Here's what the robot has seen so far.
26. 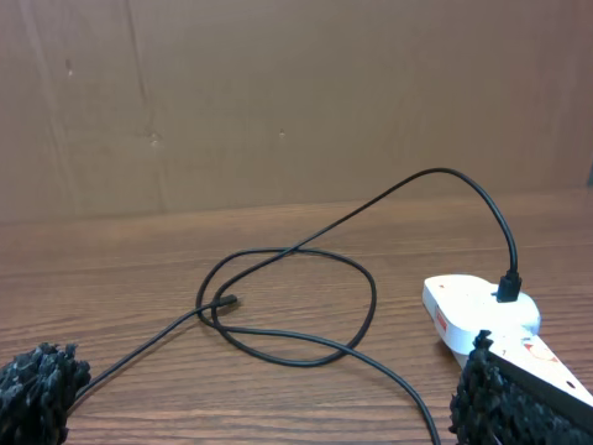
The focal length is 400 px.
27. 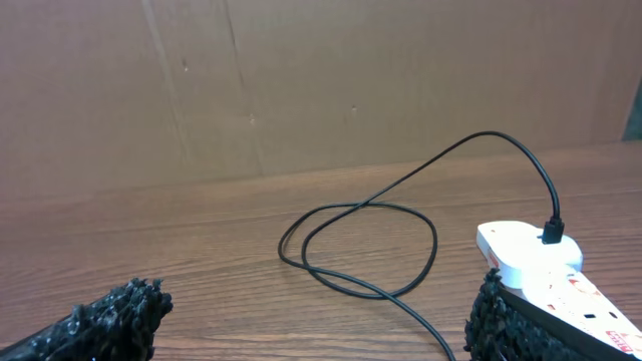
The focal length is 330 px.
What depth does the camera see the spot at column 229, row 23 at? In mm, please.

about 546 millimeters

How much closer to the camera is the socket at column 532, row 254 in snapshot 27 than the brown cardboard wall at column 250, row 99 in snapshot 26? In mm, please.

288 millimeters

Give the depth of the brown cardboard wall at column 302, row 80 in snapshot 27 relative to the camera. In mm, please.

about 575 millimeters

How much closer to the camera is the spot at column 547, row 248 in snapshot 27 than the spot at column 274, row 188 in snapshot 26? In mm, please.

344 millimeters

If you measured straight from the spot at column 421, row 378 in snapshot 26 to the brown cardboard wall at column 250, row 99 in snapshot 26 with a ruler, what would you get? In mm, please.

about 420 millimeters

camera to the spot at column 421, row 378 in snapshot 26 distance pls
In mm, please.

about 320 millimeters

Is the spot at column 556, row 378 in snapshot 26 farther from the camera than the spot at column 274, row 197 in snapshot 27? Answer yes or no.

no

